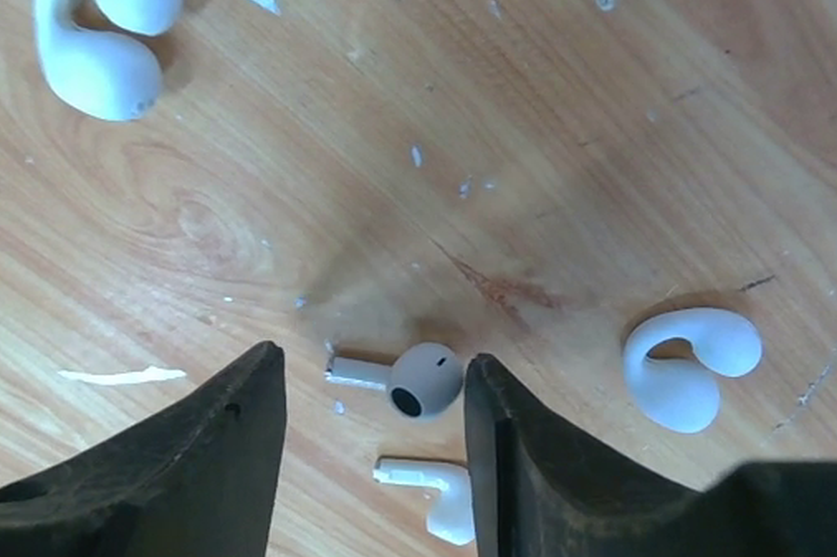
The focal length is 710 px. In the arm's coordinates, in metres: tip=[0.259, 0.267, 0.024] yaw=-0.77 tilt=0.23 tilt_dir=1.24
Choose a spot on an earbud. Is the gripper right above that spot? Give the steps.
Earbud: pixel (100, 63)
Where the gripper would land: (379, 329)
Offset right in the image ≈ -0.040 m
Offset up in the image ≈ 0.066 m
Image right, in the arm's axes = (cos(yaw), sin(yaw)) = (cos(-0.77), sin(-0.77)) = (0.718, -0.696)
Image up, in the arm's axes = (-sin(yaw), cos(yaw)) = (0.696, 0.718)
Move = offset right * image right + offset up * image up = -0.040 * (0.718, -0.696) + 0.066 * (0.696, 0.718) = (0.017, 0.075) m
Target = tip + move = (0.259, 0.267) + (0.017, 0.075) = (0.276, 0.342) m
Distance to move = sqrt(0.017^2 + 0.075^2) = 0.077 m
Lined up (within 0.02 m)? 0.077 >= 0.02, so no
